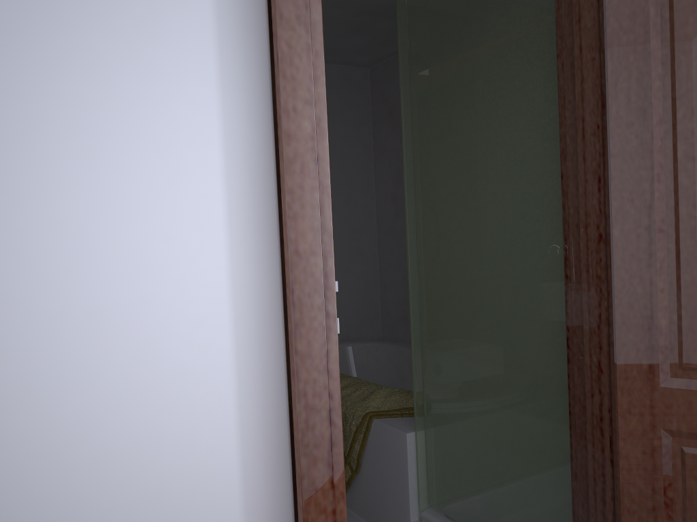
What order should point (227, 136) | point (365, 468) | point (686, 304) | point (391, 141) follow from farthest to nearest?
point (391, 141) > point (365, 468) > point (686, 304) > point (227, 136)

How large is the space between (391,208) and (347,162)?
433 millimetres

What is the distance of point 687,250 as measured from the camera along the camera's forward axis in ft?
4.00

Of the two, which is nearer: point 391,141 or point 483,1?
point 483,1

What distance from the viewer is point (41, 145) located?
0.80 m

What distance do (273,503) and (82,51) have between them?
2.40 ft

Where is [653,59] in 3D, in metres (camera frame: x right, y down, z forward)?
(0.62, -0.41, 1.23)

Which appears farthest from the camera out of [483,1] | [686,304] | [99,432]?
[483,1]

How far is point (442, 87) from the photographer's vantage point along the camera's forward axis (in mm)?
1981

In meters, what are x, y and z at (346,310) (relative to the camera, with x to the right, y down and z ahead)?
(-0.02, 0.34, 4.08)

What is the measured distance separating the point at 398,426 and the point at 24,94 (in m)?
1.80

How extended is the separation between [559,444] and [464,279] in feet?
1.86

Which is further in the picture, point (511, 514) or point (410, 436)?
point (410, 436)

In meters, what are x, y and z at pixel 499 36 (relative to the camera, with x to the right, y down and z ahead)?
(0.44, -0.65, 1.74)

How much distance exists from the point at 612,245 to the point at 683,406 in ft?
1.18

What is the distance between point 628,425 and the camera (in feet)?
4.26

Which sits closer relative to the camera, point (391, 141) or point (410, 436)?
point (410, 436)

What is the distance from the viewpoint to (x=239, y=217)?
0.93m

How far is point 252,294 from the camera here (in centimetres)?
95

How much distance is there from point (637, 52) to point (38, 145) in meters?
1.14

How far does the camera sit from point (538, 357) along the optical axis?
1.69 meters

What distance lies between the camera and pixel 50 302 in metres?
0.80

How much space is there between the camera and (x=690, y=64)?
1.20 meters
